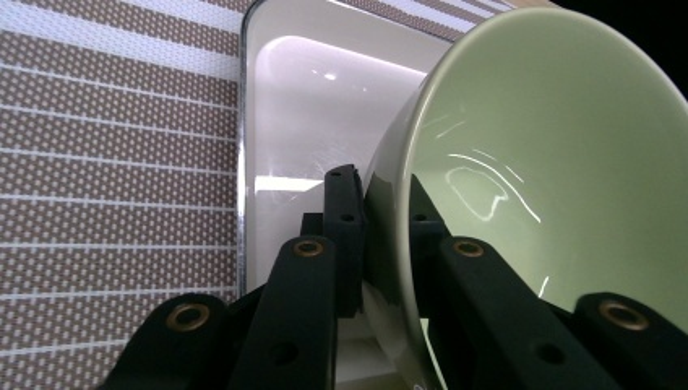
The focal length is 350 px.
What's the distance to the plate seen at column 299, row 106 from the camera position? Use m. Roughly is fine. About 0.14 meters
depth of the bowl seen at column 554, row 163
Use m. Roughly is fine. About 0.14 meters
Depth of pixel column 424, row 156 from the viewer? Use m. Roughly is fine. About 0.15 meters
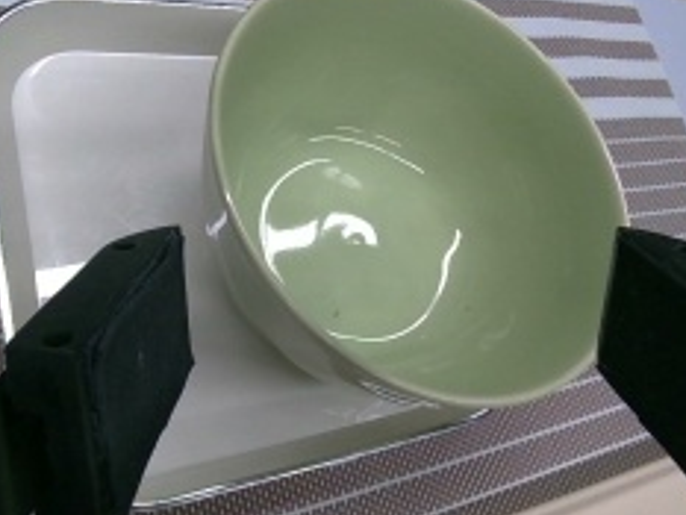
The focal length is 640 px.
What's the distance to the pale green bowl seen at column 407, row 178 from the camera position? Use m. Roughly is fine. About 0.23 meters
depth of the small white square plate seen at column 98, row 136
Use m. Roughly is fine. About 0.20 meters
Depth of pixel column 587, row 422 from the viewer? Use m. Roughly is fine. About 0.23 meters
